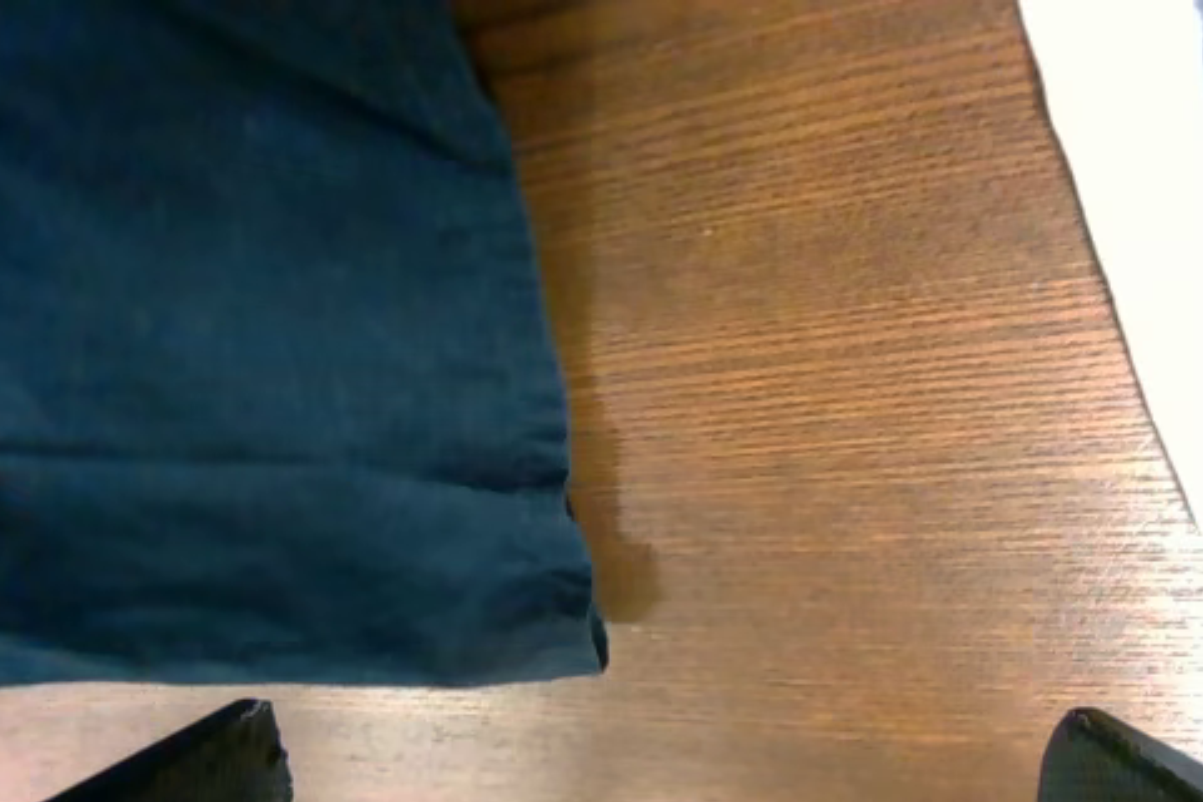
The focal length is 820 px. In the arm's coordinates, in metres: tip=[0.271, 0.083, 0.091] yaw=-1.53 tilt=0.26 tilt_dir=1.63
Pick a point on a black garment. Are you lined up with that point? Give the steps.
Black garment: at (216, 409)
Spot straight below the gripper: (785, 418)
Offset right in the picture ≈ -0.156 m
Offset up in the picture ≈ -0.013 m
Picture right, in the arm's axes = (cos(yaw), sin(yaw)) = (cos(-1.53), sin(-1.53)) = (0.041, -0.999)
Picture up, in the arm's axes = (-sin(yaw), cos(yaw)) = (0.999, 0.041)
Move = offset right × picture right + offset up × picture up = -0.156 × (0.041, -0.999) + (-0.013) × (0.999, 0.041) = (-0.019, 0.155) m
Goal = tip + move = (0.271, 0.083) + (-0.019, 0.155) = (0.252, 0.238) m
Length of the move = √((-0.019)² + 0.155²) = 0.156 m
Lined up (within 0.02 m)? 0.156 ≥ 0.02, so no
